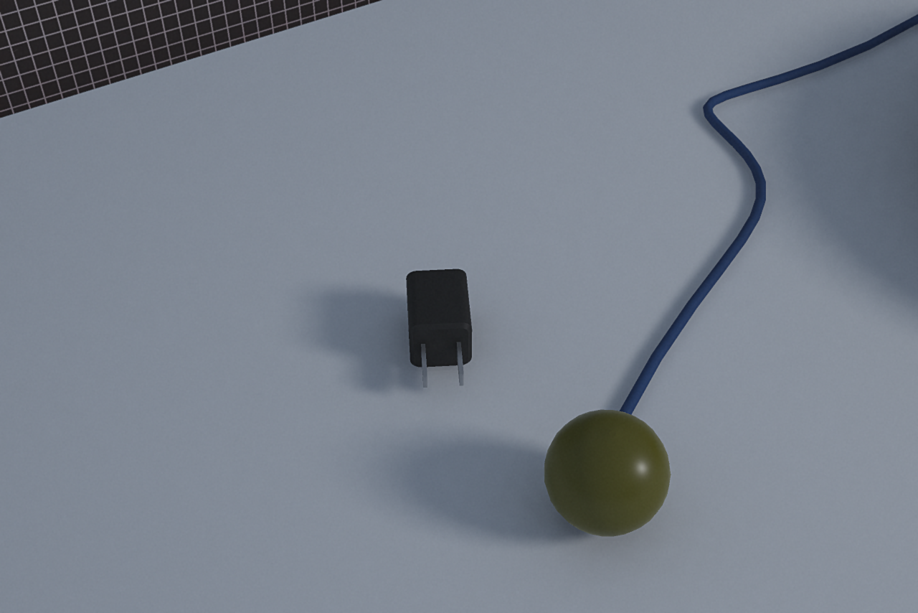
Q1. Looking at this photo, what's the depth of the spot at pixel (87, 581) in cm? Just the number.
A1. 37

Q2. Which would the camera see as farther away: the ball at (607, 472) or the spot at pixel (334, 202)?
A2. spot at pixel (334, 202)

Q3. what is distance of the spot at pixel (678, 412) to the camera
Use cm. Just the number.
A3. 42

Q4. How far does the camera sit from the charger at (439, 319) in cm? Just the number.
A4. 42

